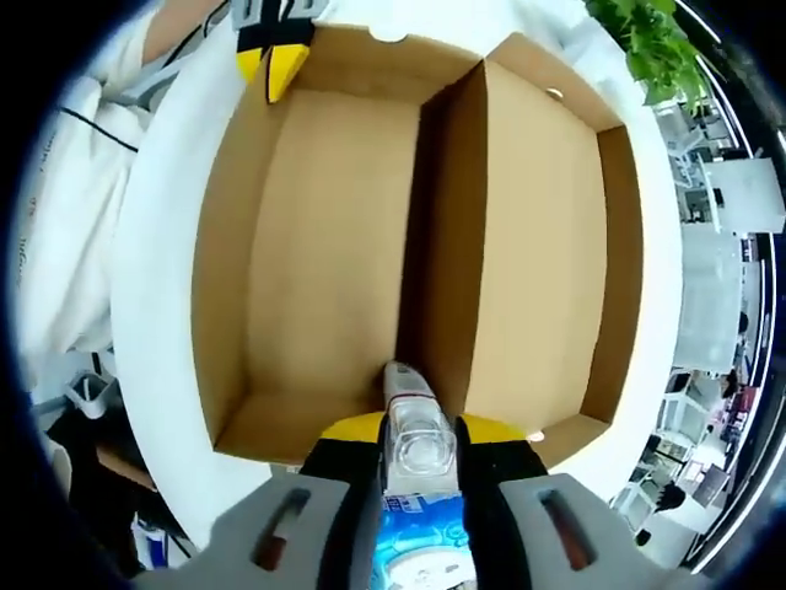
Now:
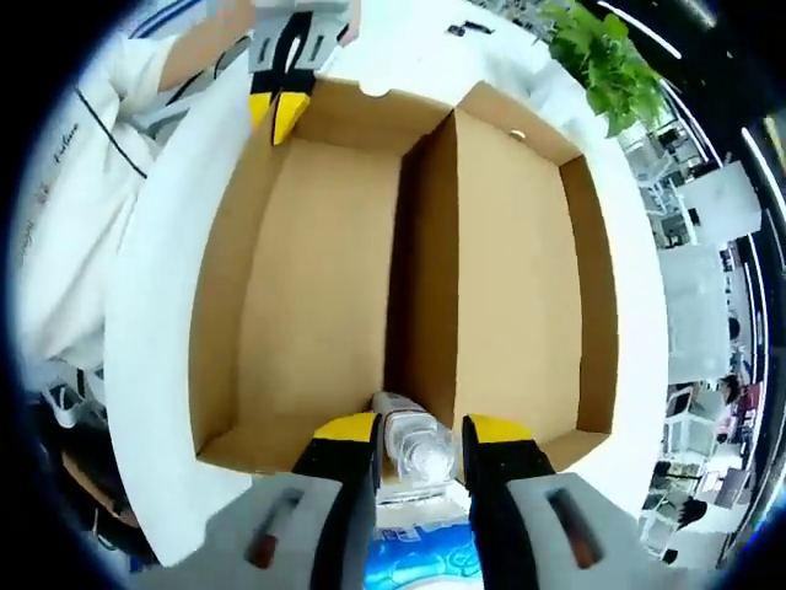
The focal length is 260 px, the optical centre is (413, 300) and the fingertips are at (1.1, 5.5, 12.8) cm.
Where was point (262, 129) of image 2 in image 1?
[254, 88]
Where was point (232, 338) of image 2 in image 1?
[239, 308]
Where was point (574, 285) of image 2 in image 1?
[600, 263]
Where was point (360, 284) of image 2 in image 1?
[375, 243]
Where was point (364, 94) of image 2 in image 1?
[375, 39]
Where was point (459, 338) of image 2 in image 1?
[480, 319]
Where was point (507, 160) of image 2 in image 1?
[543, 121]
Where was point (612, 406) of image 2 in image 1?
[618, 396]
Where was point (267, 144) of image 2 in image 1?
[261, 102]
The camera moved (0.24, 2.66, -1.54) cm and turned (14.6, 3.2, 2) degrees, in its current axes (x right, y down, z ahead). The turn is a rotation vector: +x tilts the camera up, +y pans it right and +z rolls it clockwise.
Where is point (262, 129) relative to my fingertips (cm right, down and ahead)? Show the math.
Match in image 1: (254, 88)
Lens distortion: too large to triangulate
Depth ≈ 13.4 cm
Right of the camera ≈ -11.1 cm
Down from the camera ≈ -12.5 cm
From the fingertips = (right, down, depth) − fingertips = (-11.1, -12.5, 13.4) − (1.1, 5.5, 12.8) = (-12.2, -18.0, 0.6) cm
Between the fingers? no
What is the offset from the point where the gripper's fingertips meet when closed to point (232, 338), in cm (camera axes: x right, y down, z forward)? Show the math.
Match in image 1: (239, 308)
Lens distortion: too large to triangulate
Depth ≈ 16.5 cm
Right of the camera ≈ -14.1 cm
Down from the camera ≈ 2.9 cm
From the fingertips = (right, down, depth) − fingertips = (-14.1, 2.9, 16.5) − (1.1, 5.5, 12.8) = (-15.2, -2.6, 3.7) cm
Between the fingers? no
